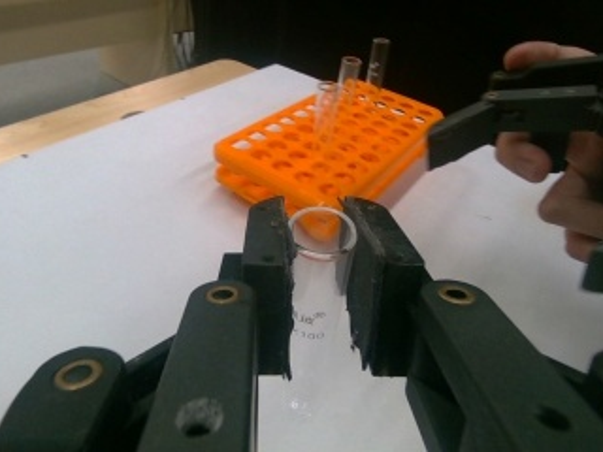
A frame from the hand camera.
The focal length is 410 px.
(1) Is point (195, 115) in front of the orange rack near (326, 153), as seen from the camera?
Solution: no
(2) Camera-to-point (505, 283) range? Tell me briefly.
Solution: That's 33.5 cm.
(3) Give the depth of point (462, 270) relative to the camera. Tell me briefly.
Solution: The camera is 34.0 cm from point (462, 270).
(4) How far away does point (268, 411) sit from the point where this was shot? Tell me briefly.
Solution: About 22.6 cm from the camera.
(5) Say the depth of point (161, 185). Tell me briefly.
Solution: Roughly 36.2 cm from the viewpoint.
